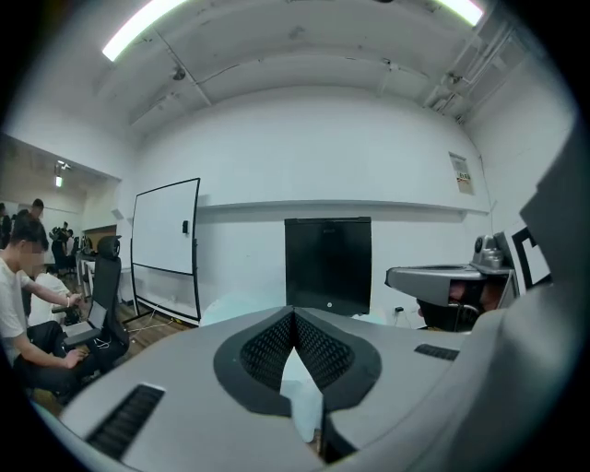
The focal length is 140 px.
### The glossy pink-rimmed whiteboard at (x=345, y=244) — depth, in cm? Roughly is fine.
Not found

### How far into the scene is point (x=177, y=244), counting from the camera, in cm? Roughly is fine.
106

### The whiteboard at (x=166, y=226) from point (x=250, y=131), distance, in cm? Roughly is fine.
129

